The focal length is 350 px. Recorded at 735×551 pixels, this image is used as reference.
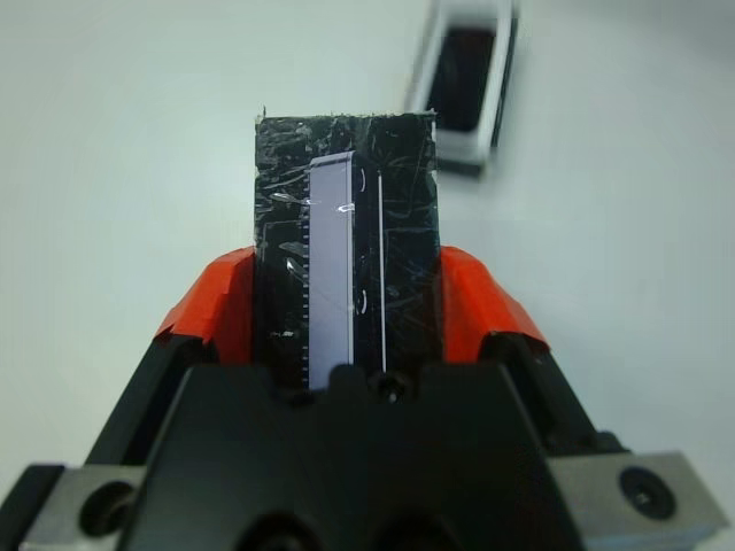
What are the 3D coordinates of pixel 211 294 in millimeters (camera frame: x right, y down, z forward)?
(-35, 2, 90)

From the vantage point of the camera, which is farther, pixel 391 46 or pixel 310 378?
pixel 391 46

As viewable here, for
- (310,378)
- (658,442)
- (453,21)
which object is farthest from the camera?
(453,21)

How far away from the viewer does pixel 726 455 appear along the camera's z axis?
0.134 metres

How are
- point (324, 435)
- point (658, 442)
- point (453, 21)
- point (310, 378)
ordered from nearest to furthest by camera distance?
point (324, 435) < point (310, 378) < point (658, 442) < point (453, 21)

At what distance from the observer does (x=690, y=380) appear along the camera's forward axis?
0.145 m

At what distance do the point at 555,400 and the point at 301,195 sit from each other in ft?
0.291

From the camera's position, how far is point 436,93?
0.580ft

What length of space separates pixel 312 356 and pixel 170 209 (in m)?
0.152

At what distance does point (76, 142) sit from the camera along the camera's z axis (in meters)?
0.227

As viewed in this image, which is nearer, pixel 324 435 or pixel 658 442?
pixel 324 435

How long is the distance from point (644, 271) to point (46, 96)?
15.42 inches

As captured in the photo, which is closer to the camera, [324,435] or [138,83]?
[324,435]

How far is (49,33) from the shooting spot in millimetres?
269

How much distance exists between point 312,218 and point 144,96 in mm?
206

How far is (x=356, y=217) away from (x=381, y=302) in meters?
0.028

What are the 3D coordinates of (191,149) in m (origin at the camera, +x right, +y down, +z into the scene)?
(-0.096, -0.086, 0.215)

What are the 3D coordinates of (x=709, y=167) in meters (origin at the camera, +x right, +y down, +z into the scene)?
(0.191, -0.064, 0.175)

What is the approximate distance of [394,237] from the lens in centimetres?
10.9

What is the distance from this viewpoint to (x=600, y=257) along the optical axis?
0.166 meters

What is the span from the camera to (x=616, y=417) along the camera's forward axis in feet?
0.474

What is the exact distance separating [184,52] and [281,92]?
8.7 centimetres

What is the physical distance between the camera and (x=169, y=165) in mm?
213
